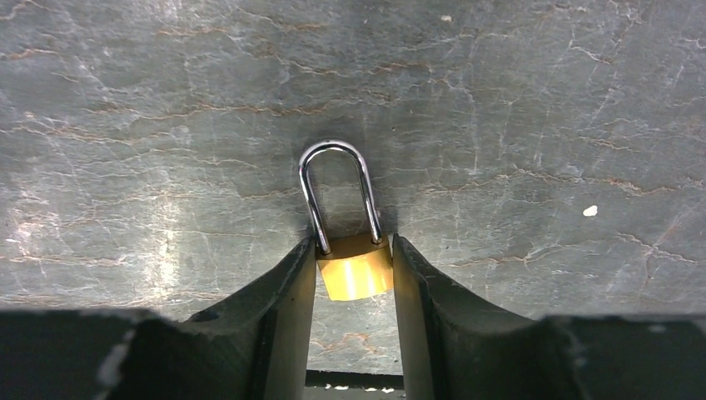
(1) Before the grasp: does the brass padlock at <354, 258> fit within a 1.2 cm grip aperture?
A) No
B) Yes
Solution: A)
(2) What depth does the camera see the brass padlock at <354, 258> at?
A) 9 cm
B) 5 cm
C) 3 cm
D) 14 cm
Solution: D)
